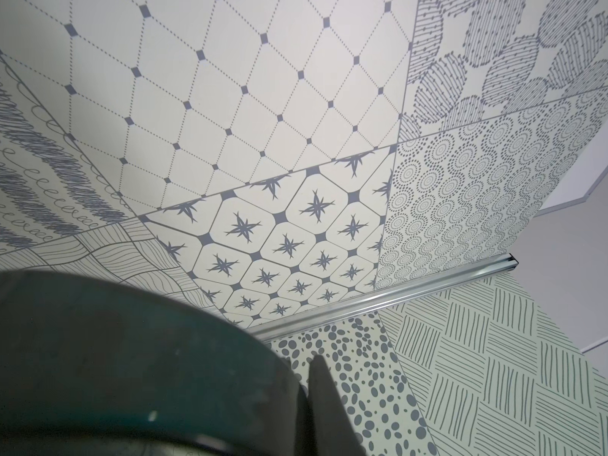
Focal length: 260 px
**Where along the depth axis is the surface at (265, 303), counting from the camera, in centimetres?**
54.2

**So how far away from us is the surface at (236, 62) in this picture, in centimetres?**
22.4

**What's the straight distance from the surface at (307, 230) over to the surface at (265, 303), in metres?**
0.216

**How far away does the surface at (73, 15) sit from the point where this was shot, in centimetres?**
17.7

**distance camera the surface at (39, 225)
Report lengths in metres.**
0.285

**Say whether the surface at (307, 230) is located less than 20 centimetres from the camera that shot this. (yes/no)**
No

